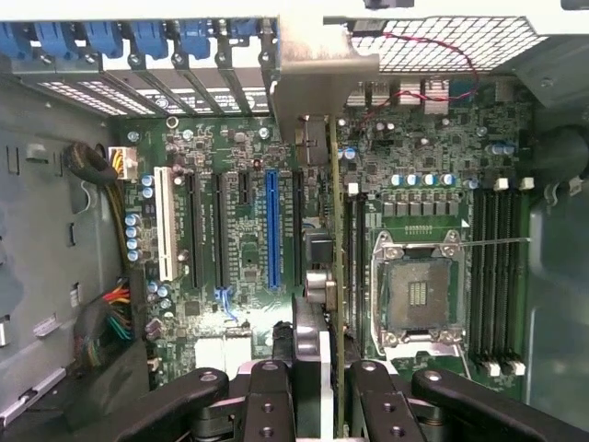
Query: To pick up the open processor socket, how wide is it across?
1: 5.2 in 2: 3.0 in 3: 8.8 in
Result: 2
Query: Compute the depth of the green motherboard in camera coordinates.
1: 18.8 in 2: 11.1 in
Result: 2
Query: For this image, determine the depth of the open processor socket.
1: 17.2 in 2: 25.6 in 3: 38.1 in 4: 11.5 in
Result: 4
